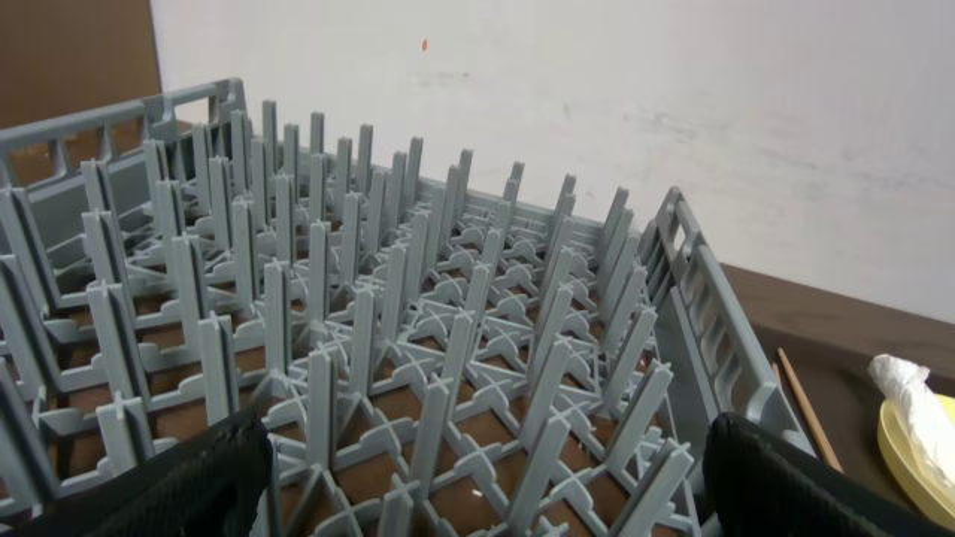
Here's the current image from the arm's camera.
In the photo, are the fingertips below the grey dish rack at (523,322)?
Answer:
Yes.
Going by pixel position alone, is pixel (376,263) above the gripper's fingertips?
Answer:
Yes.
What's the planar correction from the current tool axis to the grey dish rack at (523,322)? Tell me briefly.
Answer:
Shift 3.4 centimetres to the right and 14.1 centimetres down.
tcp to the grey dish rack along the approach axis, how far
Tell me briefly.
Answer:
Around 26.5 centimetres to go.
